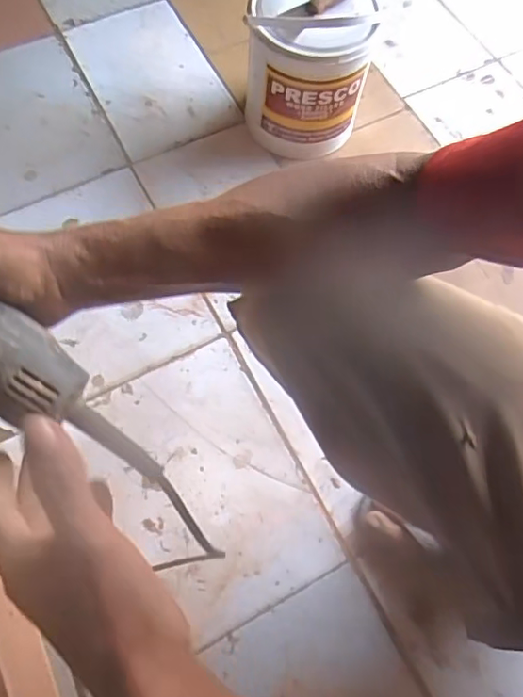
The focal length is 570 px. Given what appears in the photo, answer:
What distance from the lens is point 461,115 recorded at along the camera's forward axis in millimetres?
948

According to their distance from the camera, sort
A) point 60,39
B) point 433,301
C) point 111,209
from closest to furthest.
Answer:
point 433,301, point 111,209, point 60,39

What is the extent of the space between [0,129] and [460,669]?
0.934m

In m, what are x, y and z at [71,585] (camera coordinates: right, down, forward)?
(-0.087, 0.107, 0.266)

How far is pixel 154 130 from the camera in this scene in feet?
2.819

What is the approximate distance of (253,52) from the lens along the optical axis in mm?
734

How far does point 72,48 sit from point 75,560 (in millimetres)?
905

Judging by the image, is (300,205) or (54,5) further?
(54,5)

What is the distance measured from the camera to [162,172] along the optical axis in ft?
2.777

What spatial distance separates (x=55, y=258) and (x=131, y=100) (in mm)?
625

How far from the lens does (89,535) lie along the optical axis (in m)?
0.264

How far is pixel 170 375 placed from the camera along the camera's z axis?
0.734m

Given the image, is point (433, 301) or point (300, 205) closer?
point (300, 205)

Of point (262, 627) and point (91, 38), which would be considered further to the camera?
point (91, 38)

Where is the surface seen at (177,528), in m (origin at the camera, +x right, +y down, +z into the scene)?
(-0.098, 0.205, 0.672)

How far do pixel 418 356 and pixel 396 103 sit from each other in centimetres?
67.4

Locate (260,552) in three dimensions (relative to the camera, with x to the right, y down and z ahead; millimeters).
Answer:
(-2, 230, 670)

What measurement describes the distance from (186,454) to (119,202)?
1.249ft

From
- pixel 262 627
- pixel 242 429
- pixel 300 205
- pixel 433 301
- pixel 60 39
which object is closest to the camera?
pixel 300 205

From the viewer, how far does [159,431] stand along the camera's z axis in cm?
70.9

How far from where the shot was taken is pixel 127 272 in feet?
1.213

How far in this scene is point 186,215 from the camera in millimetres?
364

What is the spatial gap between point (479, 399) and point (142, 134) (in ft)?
2.186
